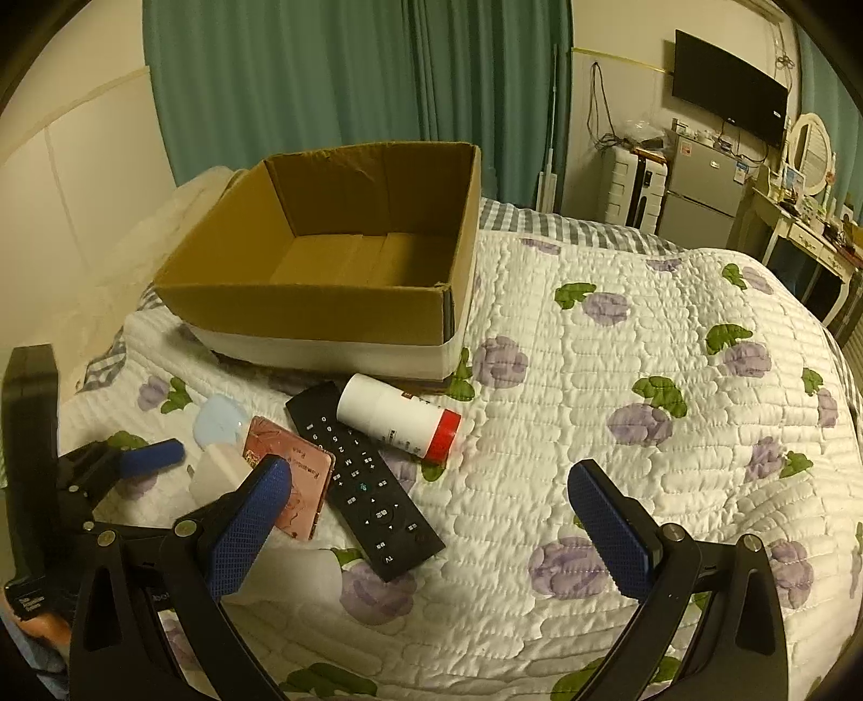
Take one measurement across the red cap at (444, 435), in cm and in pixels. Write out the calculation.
Real size: about 3.4 cm
Opposite edges: (433, 462), (454, 412)
Size in pixels = sqrt((454 - 433)^2 + (462 - 412)^2) = 54 px
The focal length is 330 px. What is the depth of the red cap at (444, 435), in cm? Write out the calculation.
Depth = focal length * real size / size in pixels = 330 * 3.4 / 54 = 20.8 cm
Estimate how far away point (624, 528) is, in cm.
6.7
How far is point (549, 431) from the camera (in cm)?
21.8
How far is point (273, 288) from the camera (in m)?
0.158
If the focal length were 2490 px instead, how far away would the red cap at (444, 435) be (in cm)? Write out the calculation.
Depth = focal length * real size / size in pixels = 2490 * 3.4 / 54 = 156.8 cm
